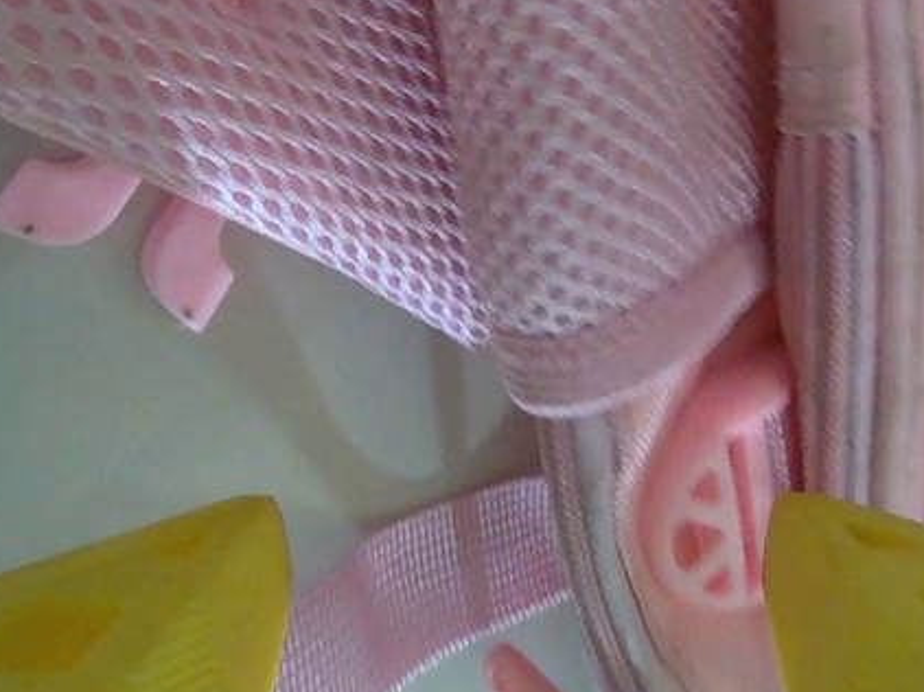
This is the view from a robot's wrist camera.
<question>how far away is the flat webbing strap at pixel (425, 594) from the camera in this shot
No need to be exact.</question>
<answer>14 centimetres</answer>
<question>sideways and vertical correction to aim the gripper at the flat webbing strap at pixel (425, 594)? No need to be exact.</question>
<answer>left: 2 centimetres / down: 4 centimetres</answer>
